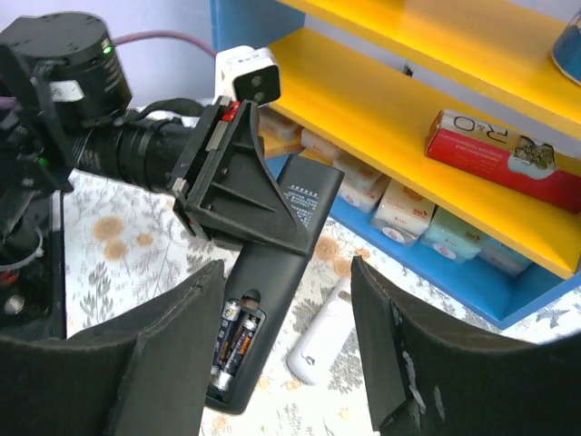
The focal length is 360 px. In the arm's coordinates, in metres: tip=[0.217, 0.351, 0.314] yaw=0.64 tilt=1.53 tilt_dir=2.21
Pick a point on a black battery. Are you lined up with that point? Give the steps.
Black battery: pixel (249, 324)
Where the gripper would land, going straight down: (271, 341)
Offset right in the picture ≈ -0.014 m
Offset up in the picture ≈ 0.008 m
Picture right, in the arm's axes = (cos(yaw), sin(yaw)) = (cos(0.64), sin(0.64)) = (0.802, 0.597)
Picture up, in the arm's axes = (-sin(yaw), cos(yaw)) = (-0.597, 0.802)
Move = offset right · picture right + offset up · picture up = -0.014 · (0.802, 0.597) + 0.008 · (-0.597, 0.802) = (-0.016, -0.002) m
New position = tip + move = (0.217, 0.351) + (-0.016, -0.002) = (0.201, 0.349) m
Length of the move = √((-0.016)² + (-0.002)²) = 0.016 m
Lined up (within 0.02 m)? 0.016 < 0.02, so yes
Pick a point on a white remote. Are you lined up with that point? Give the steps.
White remote: pixel (311, 358)
Where the gripper would land, going straight down: (271, 341)
Offset right in the picture ≈ 0.058 m
Offset up in the picture ≈ 0.046 m (measured in the arm's xy plane; from this camera angle, the point appears below the landing spot)
Picture right, in the arm's axes = (cos(yaw), sin(yaw)) = (cos(0.64), sin(0.64)) = (0.802, 0.597)
Picture up, in the arm's axes = (-sin(yaw), cos(yaw)) = (-0.597, 0.802)
Move = offset right · picture right + offset up · picture up = 0.058 · (0.802, 0.597) + 0.046 · (-0.597, 0.802) = (0.019, 0.072) m
New position = tip + move = (0.217, 0.351) + (0.019, 0.072) = (0.236, 0.423) m
Length of the move = √(0.019² + 0.072²) = 0.074 m
Lined up (within 0.02 m)? 0.074 ≥ 0.02, so no
